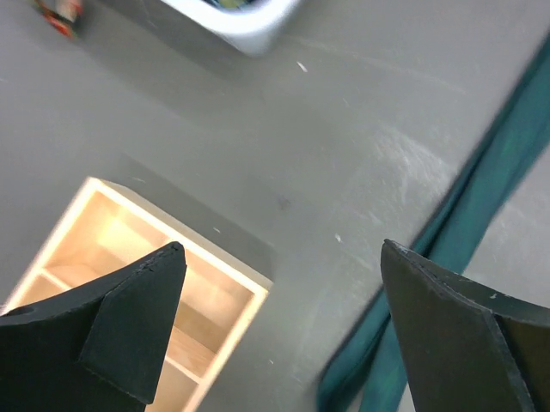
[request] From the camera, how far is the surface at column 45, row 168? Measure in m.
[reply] 0.315 m
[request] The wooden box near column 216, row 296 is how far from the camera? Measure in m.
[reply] 0.291 m
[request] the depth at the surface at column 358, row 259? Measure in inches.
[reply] 11.4 in
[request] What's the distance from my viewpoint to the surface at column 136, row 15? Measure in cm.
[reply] 32.6 cm
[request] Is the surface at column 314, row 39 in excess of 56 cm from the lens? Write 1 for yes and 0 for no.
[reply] 0
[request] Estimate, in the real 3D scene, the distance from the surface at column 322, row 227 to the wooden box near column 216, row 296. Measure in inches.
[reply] 4.3 in
